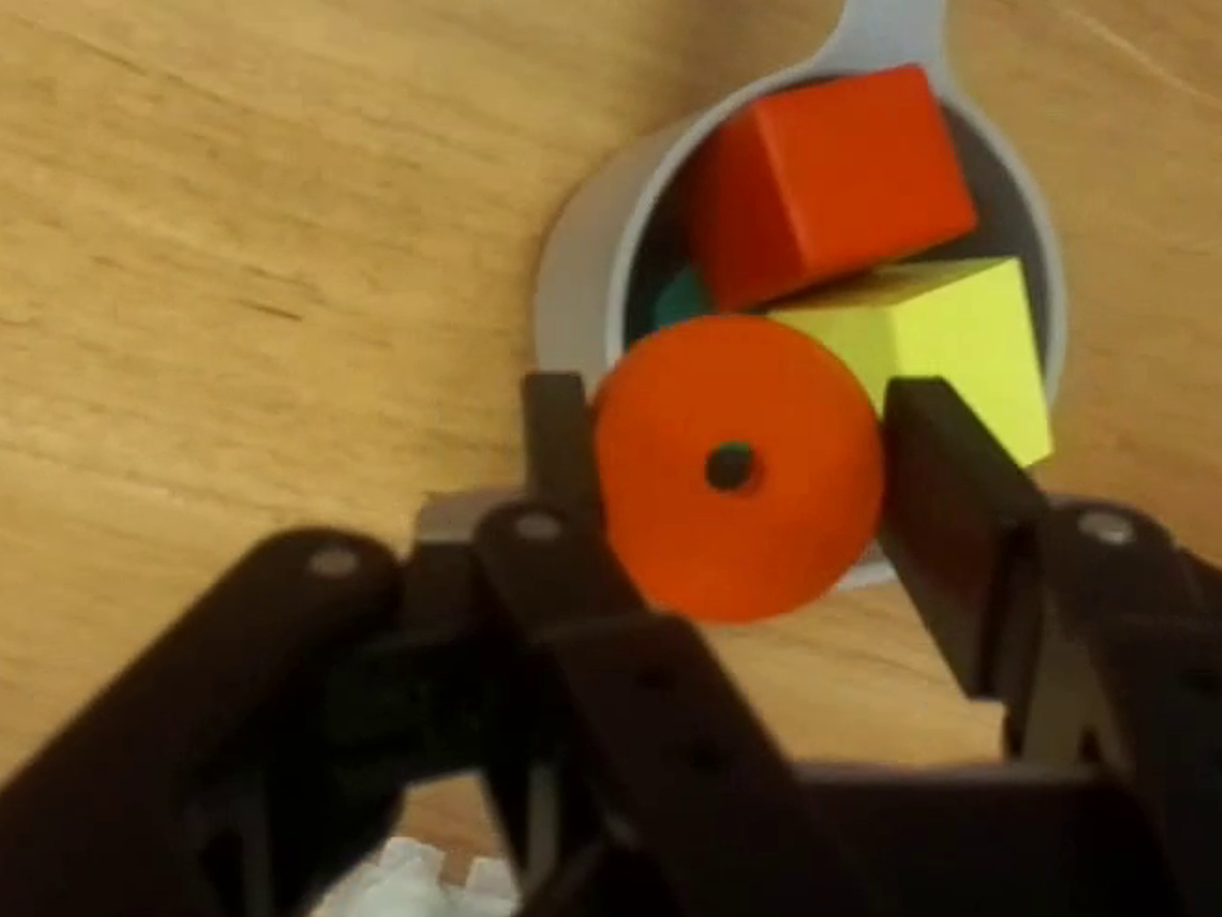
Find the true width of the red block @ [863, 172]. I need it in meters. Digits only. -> 0.031
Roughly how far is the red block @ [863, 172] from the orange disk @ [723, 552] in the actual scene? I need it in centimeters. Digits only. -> 7.5
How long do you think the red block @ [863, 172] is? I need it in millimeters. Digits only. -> 45
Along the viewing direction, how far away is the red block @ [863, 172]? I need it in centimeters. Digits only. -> 21.1
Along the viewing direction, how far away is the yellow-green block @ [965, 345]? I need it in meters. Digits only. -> 0.221
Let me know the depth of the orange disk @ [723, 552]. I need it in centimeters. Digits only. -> 16.4
